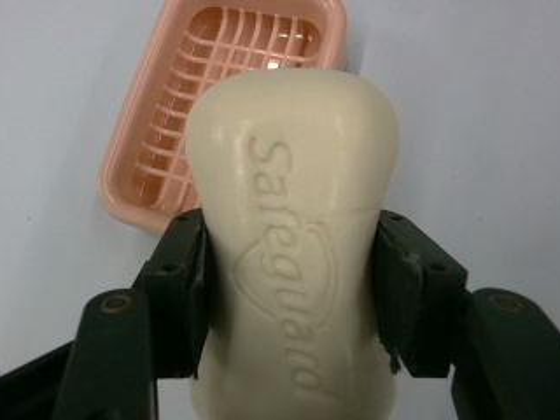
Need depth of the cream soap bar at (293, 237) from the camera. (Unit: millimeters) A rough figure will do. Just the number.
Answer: 81
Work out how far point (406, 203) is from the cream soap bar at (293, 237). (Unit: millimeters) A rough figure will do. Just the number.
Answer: 110
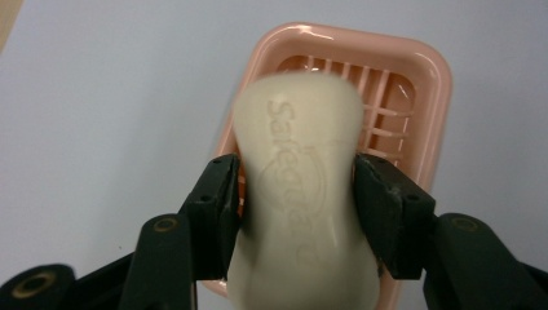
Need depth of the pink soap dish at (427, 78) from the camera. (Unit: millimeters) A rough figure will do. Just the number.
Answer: 109
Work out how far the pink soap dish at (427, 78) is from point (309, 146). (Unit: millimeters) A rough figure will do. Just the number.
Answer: 63
